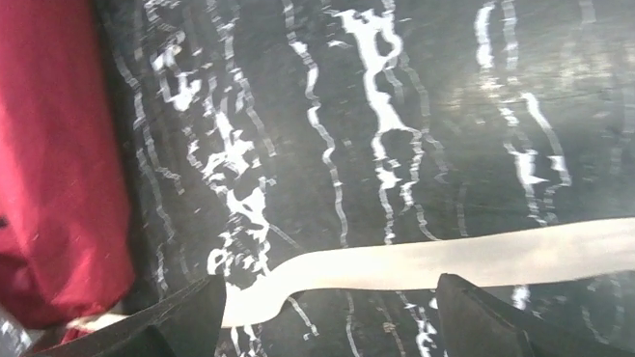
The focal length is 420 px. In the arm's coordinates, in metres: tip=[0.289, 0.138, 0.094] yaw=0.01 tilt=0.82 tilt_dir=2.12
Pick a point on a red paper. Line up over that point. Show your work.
Red paper: pixel (23, 167)
Where the gripper would land: (395, 235)
Offset right in the image ~ -0.197 m
Offset up in the image ~ 0.036 m
Image right, in the arm's axes = (cos(yaw), sin(yaw)) = (cos(0.01), sin(0.01)) = (1.000, 0.010)
Image up, in the arm's axes = (-sin(yaw), cos(yaw)) = (-0.010, 1.000)
Move = offset right * image right + offset up * image up = -0.197 * (1.000, 0.010) + 0.036 * (-0.010, 1.000) = (-0.197, 0.034) m
Goal = tip + move = (0.289, 0.138) + (-0.197, 0.034) = (0.092, 0.172) m
Length of the move = sqrt((-0.197)**2 + 0.034**2) = 0.200 m
Already lined up (within 0.02 m)? 0.200 >= 0.02, so no
